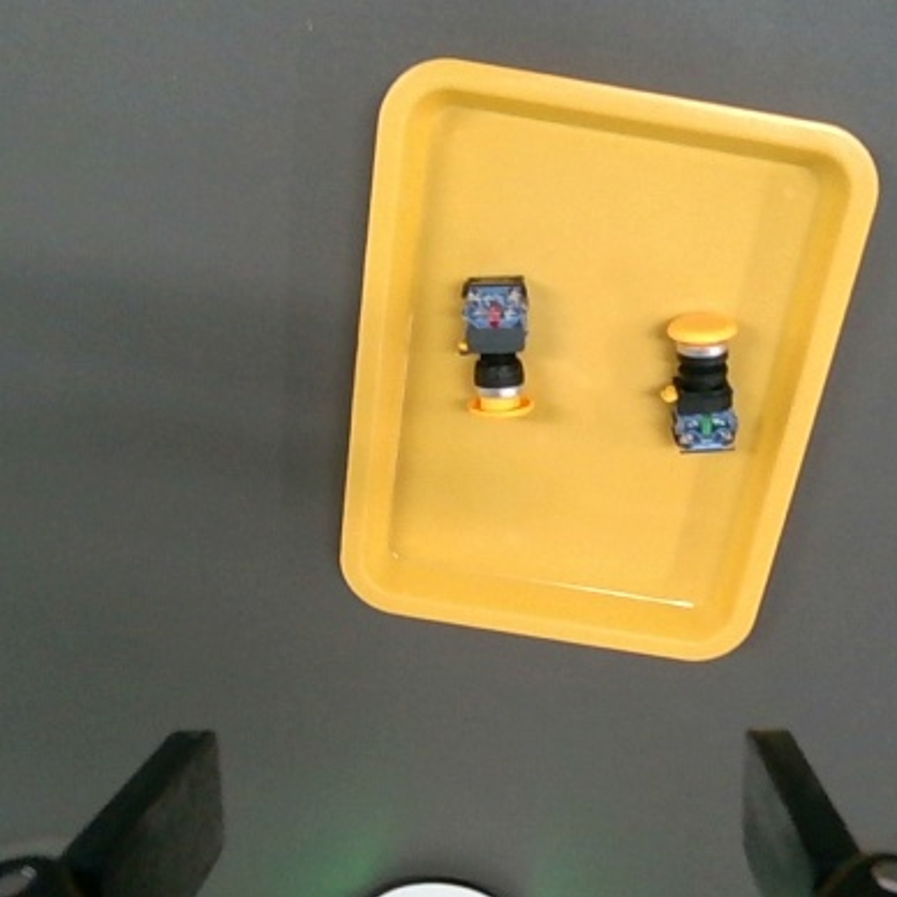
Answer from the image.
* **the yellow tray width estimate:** 26.3 centimeters
